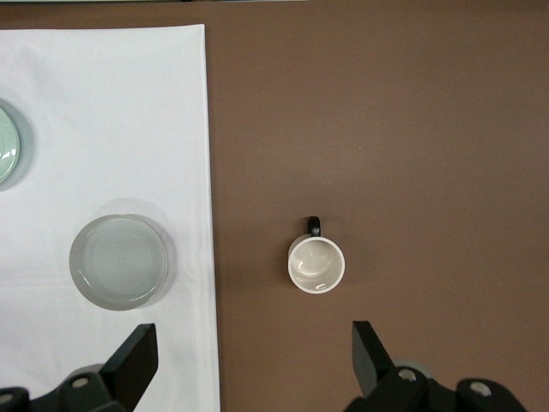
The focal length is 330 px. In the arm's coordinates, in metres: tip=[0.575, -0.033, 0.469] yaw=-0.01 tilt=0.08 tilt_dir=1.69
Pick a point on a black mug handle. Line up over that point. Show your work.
Black mug handle: at (313, 223)
Going straight down, the gripper lands at: (271, 228)
Offset right in the image ≈ 0.077 m
Offset up in the image ≈ 0.012 m
Image right, in the arm's axes = (cos(yaw), sin(yaw)) = (cos(-0.01), sin(-0.01)) = (1.000, -0.010)
Image up, in the arm's axes = (-sin(yaw), cos(yaw)) = (0.010, 1.000)
Move = offset right · image right + offset up · image up = 0.077 · (1.000, -0.010) + 0.012 · (0.010, 1.000) = (0.077, 0.011) m
Goal = tip + move = (0.575, -0.033) + (0.077, 0.011) = (0.652, -0.022) m
Length of the move = √(0.077² + 0.011²) = 0.078 m
Lined up before the move (within 0.02 m)? 0.078 ≥ 0.02, so no
